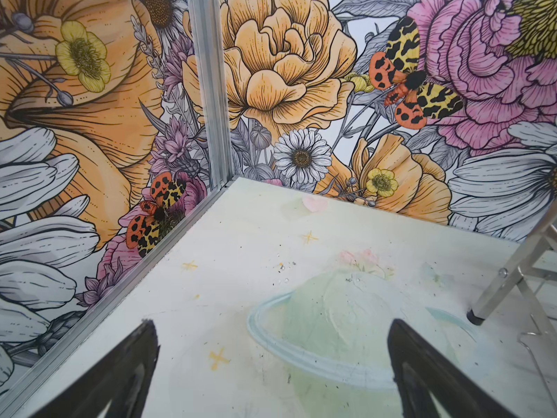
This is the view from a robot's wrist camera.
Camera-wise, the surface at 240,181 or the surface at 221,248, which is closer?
surface at 221,248
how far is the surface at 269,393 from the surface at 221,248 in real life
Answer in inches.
7.8
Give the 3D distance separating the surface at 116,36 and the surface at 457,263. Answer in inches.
22.4
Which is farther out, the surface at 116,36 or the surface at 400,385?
surface at 116,36
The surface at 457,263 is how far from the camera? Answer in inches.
14.7
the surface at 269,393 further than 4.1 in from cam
yes
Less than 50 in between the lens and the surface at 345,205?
yes
